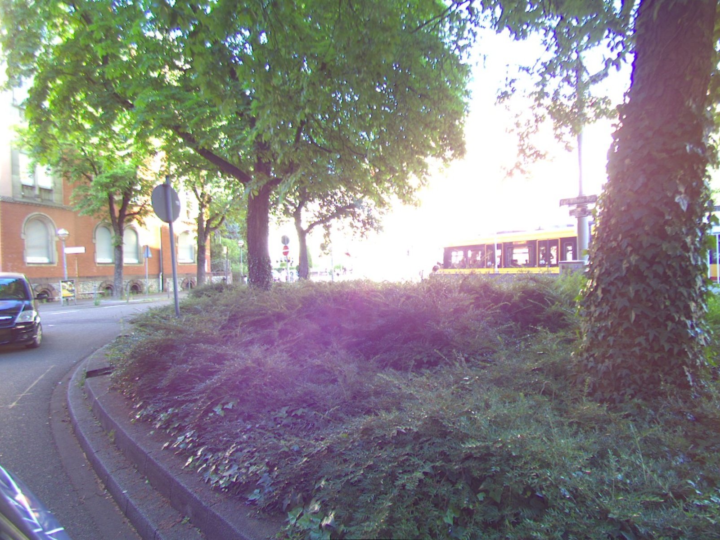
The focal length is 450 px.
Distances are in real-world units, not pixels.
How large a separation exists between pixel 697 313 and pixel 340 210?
1805 centimetres

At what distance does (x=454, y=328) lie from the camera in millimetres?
4864

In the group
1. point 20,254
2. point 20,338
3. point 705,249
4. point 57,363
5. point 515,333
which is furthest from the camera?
point 20,254

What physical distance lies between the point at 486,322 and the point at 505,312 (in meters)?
1.07

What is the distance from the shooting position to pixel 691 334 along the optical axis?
295cm

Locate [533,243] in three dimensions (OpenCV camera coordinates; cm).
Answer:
(1013, -151, 2574)

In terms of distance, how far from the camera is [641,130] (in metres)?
3.15

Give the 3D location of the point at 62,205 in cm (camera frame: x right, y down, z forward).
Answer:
(-1693, -358, 2619)

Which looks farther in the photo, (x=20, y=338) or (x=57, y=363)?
(x=20, y=338)

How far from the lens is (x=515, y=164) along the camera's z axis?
874 cm

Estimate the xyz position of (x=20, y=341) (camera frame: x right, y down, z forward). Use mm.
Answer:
(-6731, 1391, 9160)

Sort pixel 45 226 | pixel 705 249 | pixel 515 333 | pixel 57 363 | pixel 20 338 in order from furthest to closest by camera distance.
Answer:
1. pixel 45 226
2. pixel 20 338
3. pixel 57 363
4. pixel 515 333
5. pixel 705 249

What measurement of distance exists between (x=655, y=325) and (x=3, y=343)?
1083 centimetres

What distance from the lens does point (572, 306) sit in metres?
5.63

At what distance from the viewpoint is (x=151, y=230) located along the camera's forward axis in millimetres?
32493

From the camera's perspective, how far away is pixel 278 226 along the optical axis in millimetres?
22642

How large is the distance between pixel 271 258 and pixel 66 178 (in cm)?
1570

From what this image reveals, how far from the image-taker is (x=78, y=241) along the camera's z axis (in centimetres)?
2733

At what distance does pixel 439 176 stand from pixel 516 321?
521 cm

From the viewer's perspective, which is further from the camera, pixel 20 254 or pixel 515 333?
pixel 20 254

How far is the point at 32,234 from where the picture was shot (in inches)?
969

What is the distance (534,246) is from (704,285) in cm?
2414

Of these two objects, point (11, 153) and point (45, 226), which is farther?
point (45, 226)
